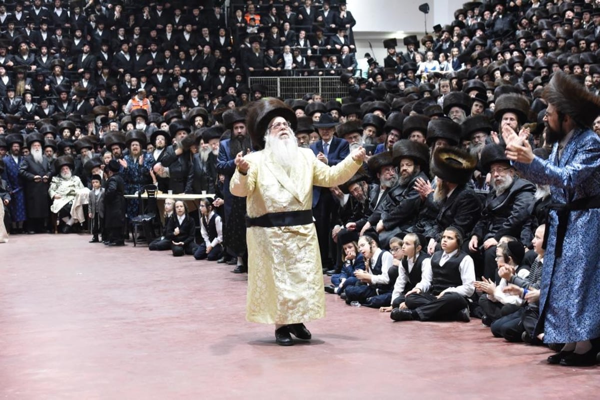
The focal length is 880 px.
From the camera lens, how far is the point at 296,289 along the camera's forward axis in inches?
255

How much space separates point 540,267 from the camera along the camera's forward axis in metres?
6.43

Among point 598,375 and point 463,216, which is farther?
point 463,216

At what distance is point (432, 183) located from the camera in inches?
355

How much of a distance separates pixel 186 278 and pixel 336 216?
193 cm

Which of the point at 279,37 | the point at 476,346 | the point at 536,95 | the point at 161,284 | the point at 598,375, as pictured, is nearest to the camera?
the point at 598,375

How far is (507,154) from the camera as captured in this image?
17.1 ft

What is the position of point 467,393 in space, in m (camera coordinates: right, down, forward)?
(0.94, 1.09, 4.94)

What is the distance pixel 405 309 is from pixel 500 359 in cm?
169

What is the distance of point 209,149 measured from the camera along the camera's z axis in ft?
46.0

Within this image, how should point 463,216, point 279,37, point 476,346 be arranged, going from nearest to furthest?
point 476,346, point 463,216, point 279,37

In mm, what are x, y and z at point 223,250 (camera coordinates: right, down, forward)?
(-1046, 685, 11938)

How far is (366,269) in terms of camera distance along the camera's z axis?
28.7 feet

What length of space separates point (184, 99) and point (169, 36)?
2988mm

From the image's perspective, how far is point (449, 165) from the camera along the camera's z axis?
8094mm

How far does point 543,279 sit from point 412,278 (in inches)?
93.5

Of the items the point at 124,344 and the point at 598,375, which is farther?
the point at 124,344

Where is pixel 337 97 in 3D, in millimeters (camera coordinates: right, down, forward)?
(965, -2662, 22688)

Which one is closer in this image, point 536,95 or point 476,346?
point 476,346

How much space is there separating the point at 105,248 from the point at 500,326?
8.84 meters

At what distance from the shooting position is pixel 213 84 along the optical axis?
2317 cm

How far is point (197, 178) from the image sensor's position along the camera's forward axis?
1398 cm

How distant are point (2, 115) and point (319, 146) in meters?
12.0
